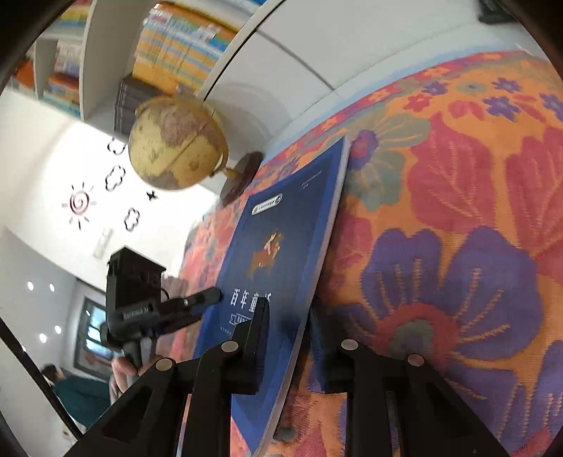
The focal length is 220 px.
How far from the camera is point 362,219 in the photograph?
0.125 metres

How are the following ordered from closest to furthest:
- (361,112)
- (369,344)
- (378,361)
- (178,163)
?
(378,361), (369,344), (361,112), (178,163)

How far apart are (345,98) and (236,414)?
1.224 ft

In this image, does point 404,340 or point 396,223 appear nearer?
point 404,340

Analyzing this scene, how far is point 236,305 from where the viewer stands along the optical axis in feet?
0.619

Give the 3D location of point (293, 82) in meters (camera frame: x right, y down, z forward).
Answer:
(0.017, -0.290, 0.295)

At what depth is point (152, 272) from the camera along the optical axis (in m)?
0.278

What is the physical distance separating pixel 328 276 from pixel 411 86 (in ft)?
0.631

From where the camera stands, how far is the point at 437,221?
0.084 m

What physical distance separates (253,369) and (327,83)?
0.397 m

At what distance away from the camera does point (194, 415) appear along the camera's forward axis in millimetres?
45

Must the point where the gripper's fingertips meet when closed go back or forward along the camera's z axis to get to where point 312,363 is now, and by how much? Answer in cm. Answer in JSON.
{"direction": "back", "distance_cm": 2.1}

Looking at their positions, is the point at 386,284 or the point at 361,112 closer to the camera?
the point at 386,284

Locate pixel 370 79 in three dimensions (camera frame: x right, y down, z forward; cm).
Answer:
(11.6, -22.8, 20.8)

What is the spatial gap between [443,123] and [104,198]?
1.930m

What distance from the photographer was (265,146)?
1.412 ft

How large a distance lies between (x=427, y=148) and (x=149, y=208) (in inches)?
72.43

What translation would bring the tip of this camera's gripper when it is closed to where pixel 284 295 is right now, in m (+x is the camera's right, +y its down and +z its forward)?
(-0.001, -0.006, 0.014)

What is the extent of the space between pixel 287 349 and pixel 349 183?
0.120 meters

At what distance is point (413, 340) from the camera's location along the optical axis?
0.239 ft

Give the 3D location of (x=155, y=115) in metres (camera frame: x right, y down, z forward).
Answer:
(-0.207, -0.215, 0.254)

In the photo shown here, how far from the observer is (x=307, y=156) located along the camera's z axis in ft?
0.746

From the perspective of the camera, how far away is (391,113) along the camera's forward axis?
0.139 m

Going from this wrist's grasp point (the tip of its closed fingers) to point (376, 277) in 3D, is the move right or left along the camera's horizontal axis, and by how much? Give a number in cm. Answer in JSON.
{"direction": "right", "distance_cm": 4.5}

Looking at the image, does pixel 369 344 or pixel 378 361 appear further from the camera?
pixel 369 344

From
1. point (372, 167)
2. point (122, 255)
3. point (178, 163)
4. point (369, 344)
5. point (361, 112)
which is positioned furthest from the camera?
point (178, 163)

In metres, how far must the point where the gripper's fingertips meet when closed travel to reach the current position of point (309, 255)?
0.036
